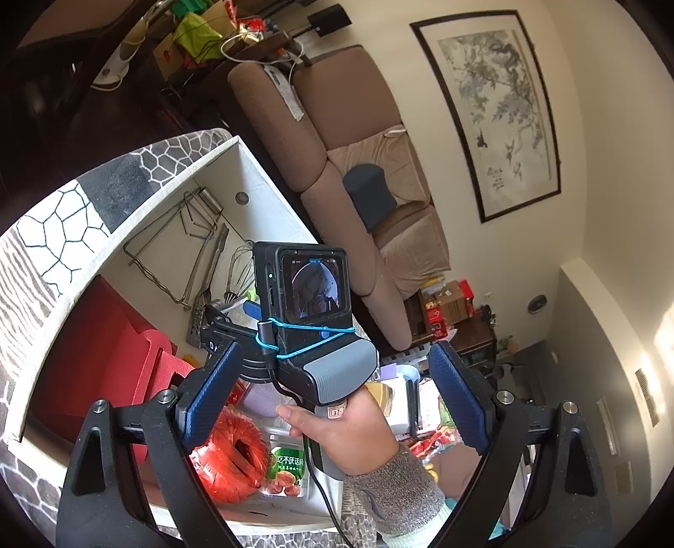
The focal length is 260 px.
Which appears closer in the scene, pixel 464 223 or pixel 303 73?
pixel 303 73

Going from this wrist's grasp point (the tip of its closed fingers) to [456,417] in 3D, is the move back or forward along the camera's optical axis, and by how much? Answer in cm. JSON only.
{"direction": "back", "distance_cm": 5.0}

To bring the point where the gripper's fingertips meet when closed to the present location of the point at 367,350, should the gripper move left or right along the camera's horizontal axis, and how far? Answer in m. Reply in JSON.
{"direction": "right", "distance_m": 0.028}

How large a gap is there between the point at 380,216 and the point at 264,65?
1.047m

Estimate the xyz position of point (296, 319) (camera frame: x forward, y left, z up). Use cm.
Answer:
(18.0, 2.7, -3.3)

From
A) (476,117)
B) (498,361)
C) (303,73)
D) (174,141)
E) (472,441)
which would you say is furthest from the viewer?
(498,361)

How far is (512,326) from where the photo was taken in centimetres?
287.3

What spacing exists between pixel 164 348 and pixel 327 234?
40.81 inches

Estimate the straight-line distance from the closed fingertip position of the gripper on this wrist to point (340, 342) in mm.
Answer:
74

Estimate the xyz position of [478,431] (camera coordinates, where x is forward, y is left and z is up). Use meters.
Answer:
(0.063, -0.046, -0.052)

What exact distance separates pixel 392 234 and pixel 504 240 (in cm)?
125.3

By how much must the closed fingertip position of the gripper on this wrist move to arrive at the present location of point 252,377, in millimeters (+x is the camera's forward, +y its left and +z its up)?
(46, 61, -44)

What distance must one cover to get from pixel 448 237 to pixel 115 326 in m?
2.297

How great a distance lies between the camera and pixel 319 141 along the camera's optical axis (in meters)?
1.250

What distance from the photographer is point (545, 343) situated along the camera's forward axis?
3129 millimetres

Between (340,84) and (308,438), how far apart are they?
158.4 centimetres

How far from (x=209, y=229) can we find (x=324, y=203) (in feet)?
2.658

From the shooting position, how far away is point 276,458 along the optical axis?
0.682 feet

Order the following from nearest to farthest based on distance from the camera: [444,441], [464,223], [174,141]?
[174,141] → [444,441] → [464,223]

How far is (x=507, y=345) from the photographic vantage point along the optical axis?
9.411 feet

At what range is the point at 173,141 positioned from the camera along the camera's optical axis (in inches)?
12.08

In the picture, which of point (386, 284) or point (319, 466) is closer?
point (319, 466)

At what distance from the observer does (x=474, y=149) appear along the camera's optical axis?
1.605 m

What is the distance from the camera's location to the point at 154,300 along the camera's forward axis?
225 millimetres

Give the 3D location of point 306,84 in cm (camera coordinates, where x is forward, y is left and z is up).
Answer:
(118.7, 16.3, 106.1)

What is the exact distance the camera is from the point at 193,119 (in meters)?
0.861
